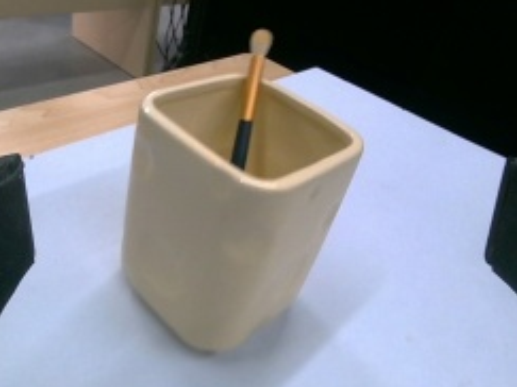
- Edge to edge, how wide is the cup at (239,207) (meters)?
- 0.10 m
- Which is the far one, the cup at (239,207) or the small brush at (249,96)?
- The small brush
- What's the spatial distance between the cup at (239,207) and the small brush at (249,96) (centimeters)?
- 8 cm
